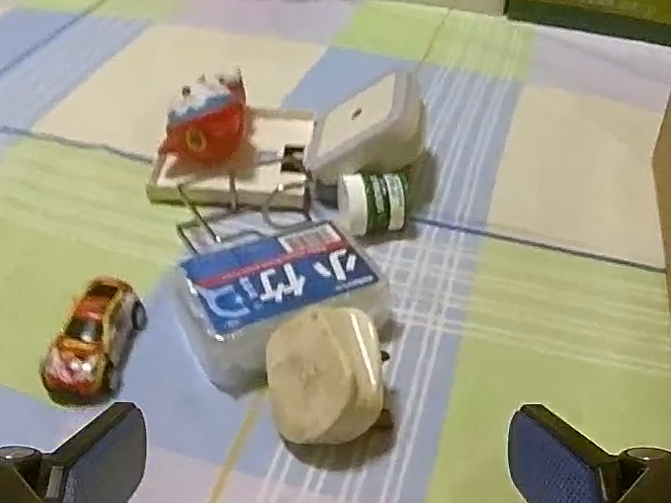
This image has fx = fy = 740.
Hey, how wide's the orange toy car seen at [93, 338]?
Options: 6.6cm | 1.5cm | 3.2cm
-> 3.2cm
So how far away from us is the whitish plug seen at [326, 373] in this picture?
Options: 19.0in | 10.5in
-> 10.5in
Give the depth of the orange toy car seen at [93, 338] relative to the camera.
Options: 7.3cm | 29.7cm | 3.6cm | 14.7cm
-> 29.7cm
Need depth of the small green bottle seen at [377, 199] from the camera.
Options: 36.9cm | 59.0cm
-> 36.9cm
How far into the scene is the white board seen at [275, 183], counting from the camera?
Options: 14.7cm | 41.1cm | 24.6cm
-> 41.1cm
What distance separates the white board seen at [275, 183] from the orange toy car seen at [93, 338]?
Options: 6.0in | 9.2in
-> 6.0in
